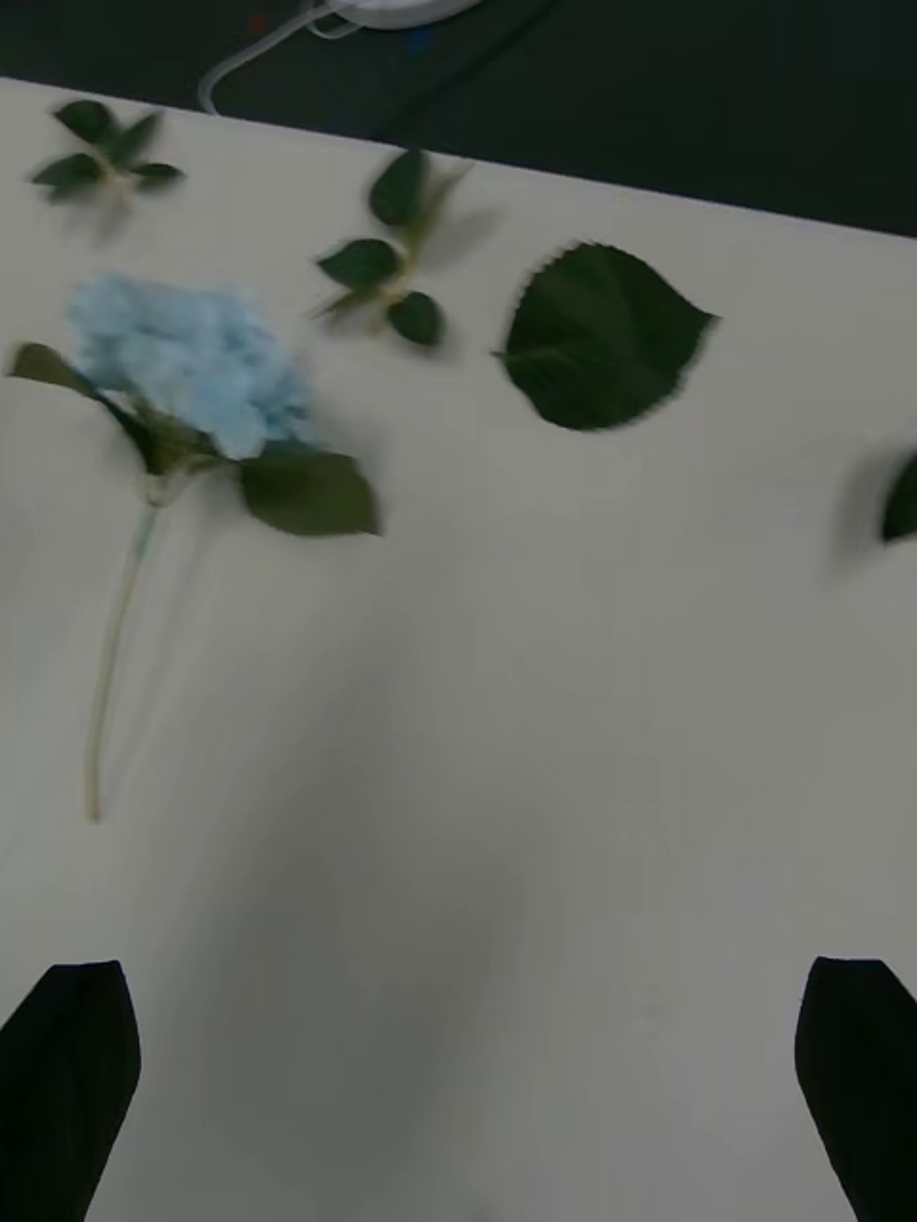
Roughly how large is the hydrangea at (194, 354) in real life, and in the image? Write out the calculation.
Real size ≈ 13.5 cm
Endpoints: (76, 290), (308, 416)
Size in the image = √((308 − 76)² + (416 − 290)²) = 264 px
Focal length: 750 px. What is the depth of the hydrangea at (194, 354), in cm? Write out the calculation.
Depth = focal length × real size ÷ size in the image = 750 × 13.5 ÷ 264 = 38.4 cm
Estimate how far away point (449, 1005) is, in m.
0.324
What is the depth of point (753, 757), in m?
0.318
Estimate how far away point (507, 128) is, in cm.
140.9
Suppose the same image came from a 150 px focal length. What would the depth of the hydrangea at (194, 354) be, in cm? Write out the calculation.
Depth = focal length × real size ÷ size in the image = 150 × 13.5 ÷ 264 = 7.7 cm
